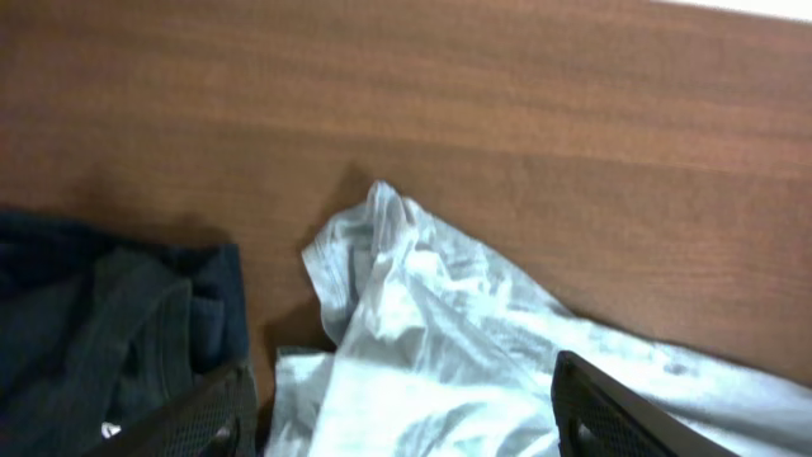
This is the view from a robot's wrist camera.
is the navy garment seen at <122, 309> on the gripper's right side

no

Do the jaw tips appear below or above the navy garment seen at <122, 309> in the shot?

below

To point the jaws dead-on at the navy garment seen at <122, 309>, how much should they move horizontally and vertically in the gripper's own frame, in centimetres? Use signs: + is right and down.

[-14.7, 5.8]

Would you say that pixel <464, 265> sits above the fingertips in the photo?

yes

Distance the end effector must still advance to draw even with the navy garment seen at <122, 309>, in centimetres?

10.0

